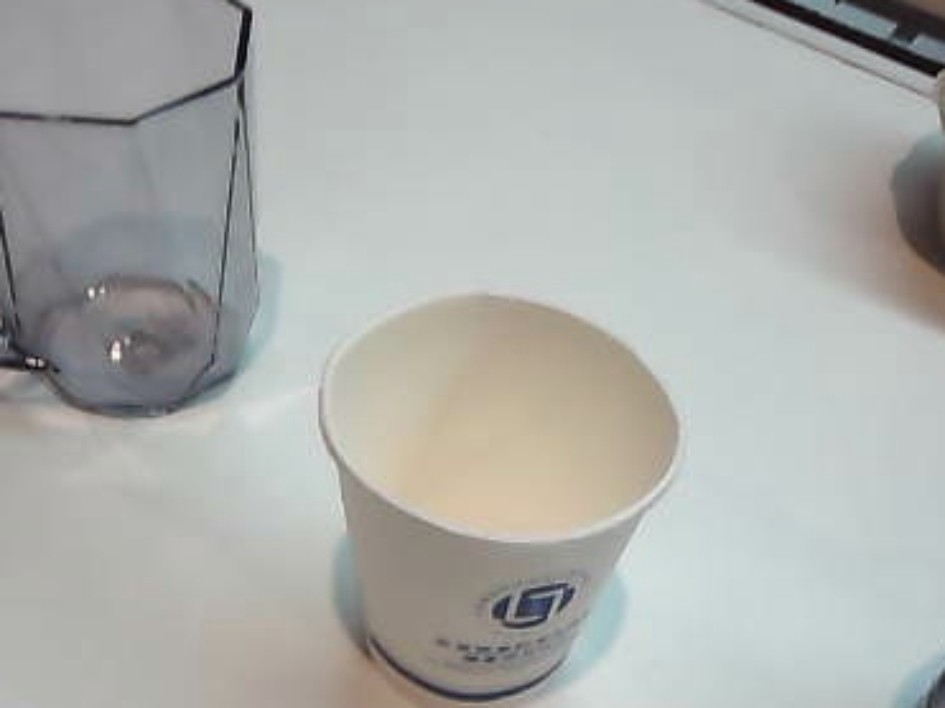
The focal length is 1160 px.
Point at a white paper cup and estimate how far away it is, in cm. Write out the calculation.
Position in the image: (503, 441)
Endpoints: (471, 295), (554, 671)
Apparent size = sqrt((554 - 471)**2 + (671 - 295)**2) = 385 px
True size ~ 9.0 cm
Distance = focal length * true size / apparent size = 1160 * 9.0 / 385 = 27.1 cm
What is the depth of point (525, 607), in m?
0.239
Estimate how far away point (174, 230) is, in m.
0.289
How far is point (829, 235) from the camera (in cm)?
42.8
